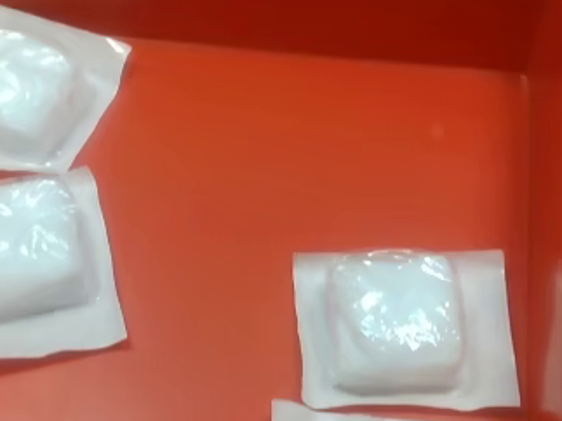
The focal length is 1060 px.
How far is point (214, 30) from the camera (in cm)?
50.4
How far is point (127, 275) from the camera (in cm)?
44.9
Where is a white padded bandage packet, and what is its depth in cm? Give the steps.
Pixel: (401, 327)
Edges: (298, 330), (510, 330)
Apparent size = 510 − 298 = 212 px
Actual size ≈ 8.5 cm
Depth = focal length × actual size / apparent size = 1060 × 8.5 / 212 = 42.5 cm
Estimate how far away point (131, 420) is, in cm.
41.6
